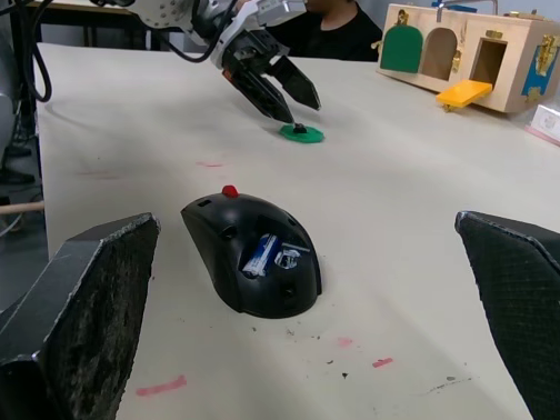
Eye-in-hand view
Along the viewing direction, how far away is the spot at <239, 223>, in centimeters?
25.0 cm.
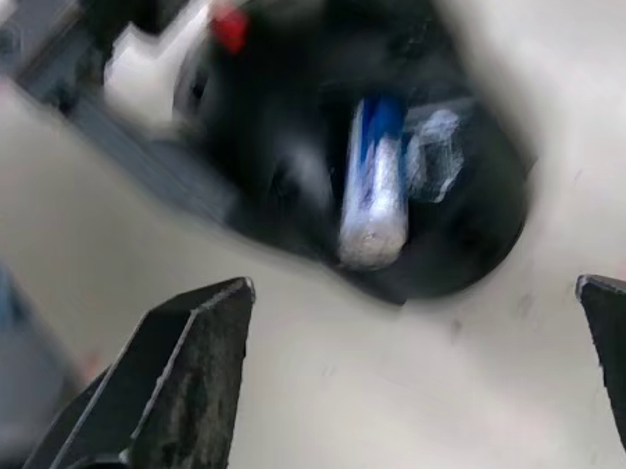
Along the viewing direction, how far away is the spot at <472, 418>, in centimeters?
12.9 cm.
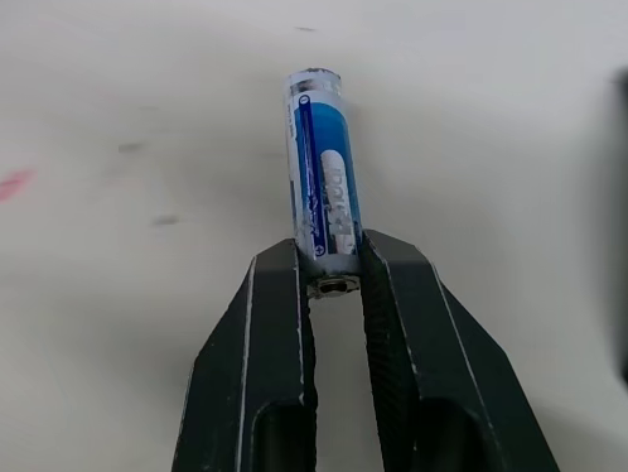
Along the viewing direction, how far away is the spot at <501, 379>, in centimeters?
6.4 cm.
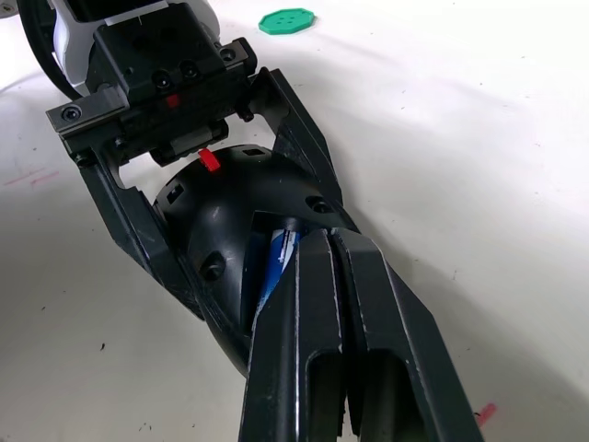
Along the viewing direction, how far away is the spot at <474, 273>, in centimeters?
12.3 cm.
